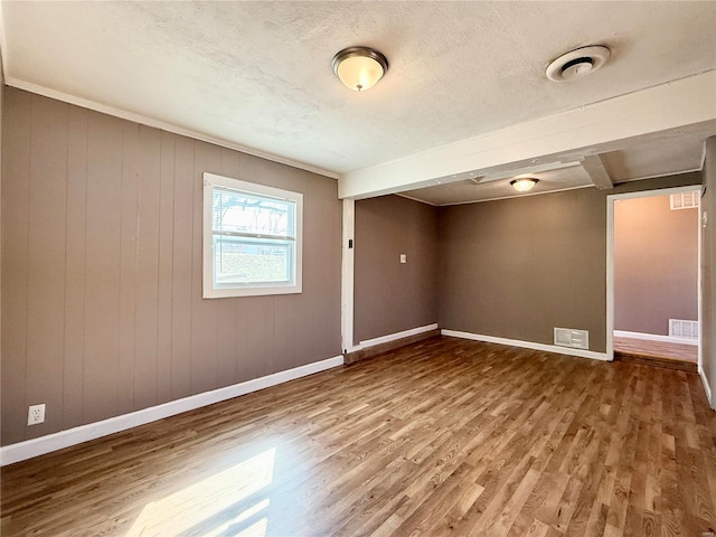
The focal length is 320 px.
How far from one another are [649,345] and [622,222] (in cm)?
224

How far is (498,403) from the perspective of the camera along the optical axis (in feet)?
10.1

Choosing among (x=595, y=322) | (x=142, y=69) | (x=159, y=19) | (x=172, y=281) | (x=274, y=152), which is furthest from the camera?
(x=595, y=322)

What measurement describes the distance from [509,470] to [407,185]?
2.69m

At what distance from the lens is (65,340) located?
227cm

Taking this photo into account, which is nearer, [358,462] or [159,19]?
[159,19]

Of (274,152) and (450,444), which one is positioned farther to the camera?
(274,152)

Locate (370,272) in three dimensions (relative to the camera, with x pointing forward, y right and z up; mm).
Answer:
(4805, 195, -59)

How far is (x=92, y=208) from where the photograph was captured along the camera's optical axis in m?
2.38

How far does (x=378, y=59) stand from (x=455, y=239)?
4627mm

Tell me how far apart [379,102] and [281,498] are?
2.62 m

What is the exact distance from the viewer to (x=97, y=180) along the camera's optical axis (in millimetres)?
2408

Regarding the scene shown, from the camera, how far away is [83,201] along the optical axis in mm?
2348

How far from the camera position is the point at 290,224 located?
3699 millimetres

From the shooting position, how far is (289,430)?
2.55m

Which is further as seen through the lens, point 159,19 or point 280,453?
point 280,453

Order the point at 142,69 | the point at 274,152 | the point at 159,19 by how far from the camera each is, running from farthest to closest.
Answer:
the point at 274,152, the point at 142,69, the point at 159,19

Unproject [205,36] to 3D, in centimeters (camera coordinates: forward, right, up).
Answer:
(165, -80, 121)

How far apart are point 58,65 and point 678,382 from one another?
627 cm

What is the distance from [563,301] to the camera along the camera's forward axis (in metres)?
4.85

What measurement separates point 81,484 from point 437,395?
2839 millimetres

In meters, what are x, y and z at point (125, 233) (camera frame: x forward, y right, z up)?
(2.53, -1.85, 0.28)

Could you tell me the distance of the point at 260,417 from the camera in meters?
2.76
